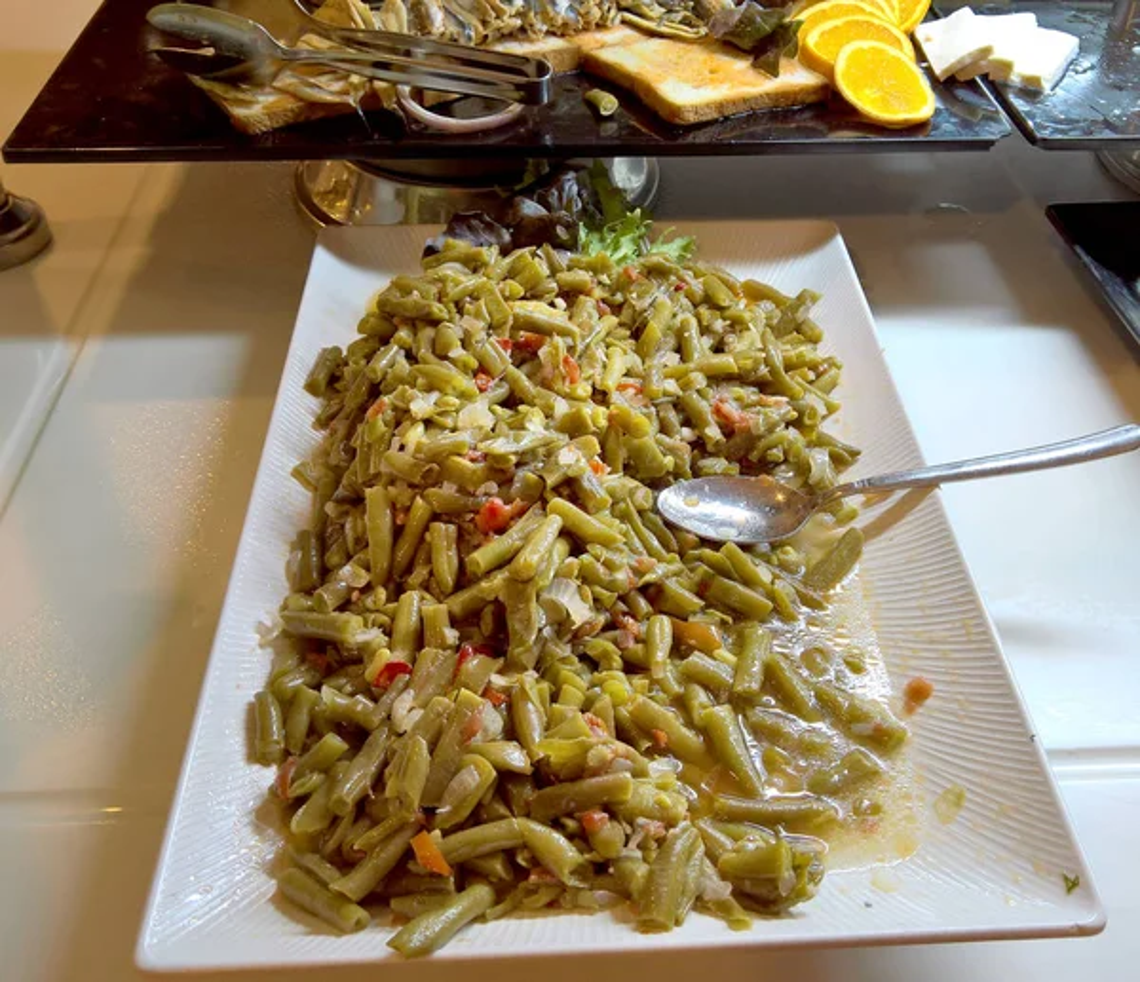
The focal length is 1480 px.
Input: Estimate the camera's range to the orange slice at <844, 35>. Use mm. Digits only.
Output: 745
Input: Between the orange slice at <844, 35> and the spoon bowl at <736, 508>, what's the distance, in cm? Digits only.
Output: 29.0
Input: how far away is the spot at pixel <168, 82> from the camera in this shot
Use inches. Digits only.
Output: 28.7
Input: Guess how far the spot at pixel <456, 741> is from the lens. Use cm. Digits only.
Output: 50.6
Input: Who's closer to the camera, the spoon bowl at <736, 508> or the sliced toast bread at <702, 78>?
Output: spoon bowl
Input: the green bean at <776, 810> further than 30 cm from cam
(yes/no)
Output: Yes.
